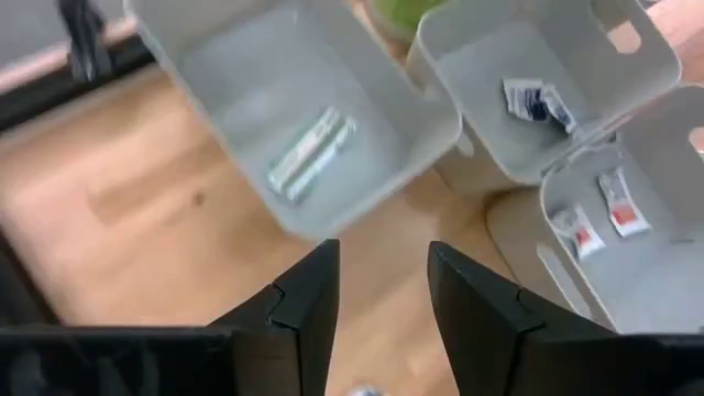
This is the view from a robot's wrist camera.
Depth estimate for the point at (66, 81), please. ~24.9 cm
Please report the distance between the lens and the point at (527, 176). ~23.3 cm
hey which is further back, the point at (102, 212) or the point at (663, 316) the point at (663, 316)
